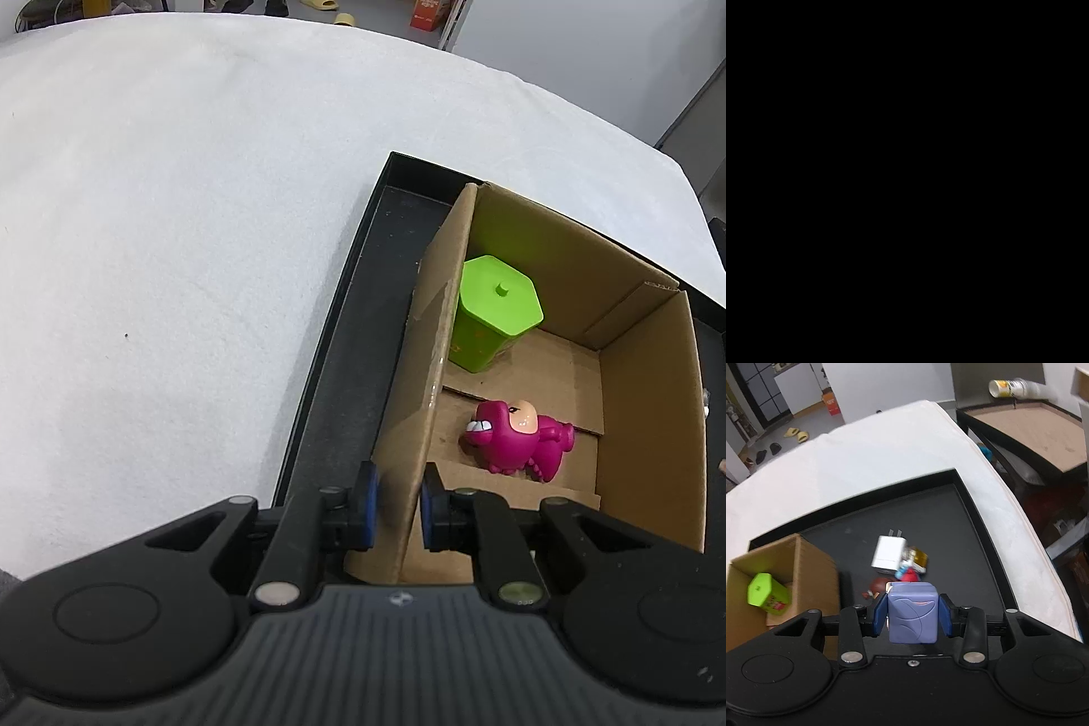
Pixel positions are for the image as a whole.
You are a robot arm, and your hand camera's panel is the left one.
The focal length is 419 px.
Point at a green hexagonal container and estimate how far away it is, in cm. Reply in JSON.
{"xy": [493, 313], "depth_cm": 20.1}
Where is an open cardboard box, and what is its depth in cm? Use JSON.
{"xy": [427, 403], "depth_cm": 13.7}
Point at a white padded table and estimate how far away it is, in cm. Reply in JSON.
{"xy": [153, 252], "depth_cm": 22.7}
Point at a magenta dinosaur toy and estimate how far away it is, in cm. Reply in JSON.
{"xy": [516, 442], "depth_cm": 20.2}
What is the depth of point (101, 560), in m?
0.059
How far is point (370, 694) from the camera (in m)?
0.041
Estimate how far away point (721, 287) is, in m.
0.398
